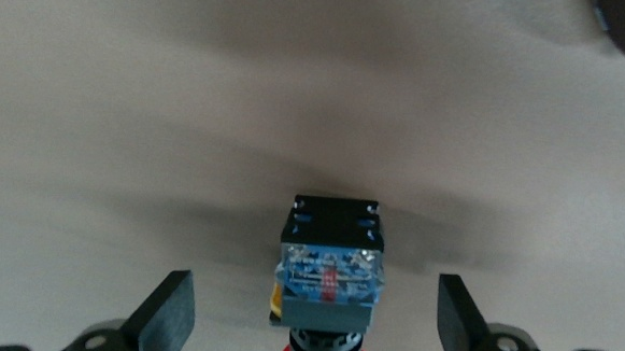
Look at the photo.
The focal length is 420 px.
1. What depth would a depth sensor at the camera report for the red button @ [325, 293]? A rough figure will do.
6 inches
